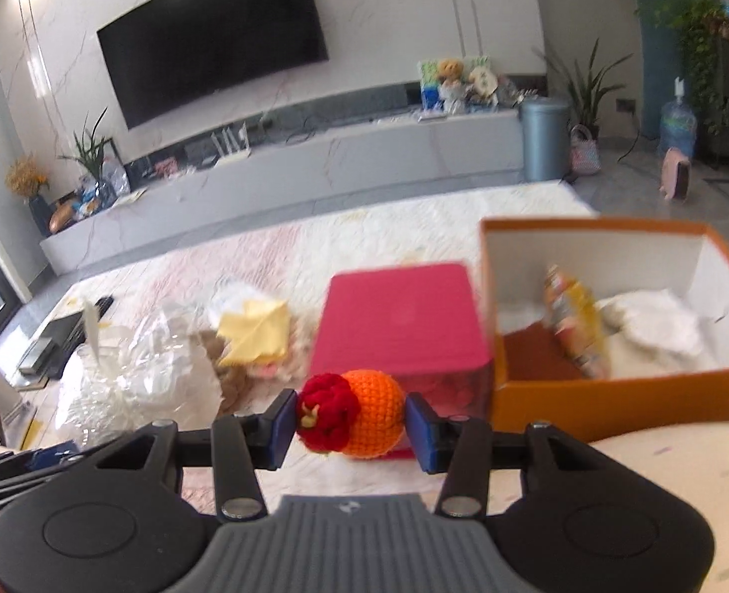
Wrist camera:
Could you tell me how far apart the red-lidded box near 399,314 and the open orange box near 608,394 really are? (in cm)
Around 15.9 cm.
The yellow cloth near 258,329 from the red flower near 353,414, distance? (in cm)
I get 29.3 cm.
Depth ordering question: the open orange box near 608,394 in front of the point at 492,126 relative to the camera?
yes
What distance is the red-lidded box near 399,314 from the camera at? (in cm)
I'd say 27.6 cm.
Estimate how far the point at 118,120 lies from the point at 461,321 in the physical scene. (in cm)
About 248.2 cm.
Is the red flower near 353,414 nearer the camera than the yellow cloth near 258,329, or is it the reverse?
the red flower
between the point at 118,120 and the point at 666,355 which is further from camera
the point at 118,120
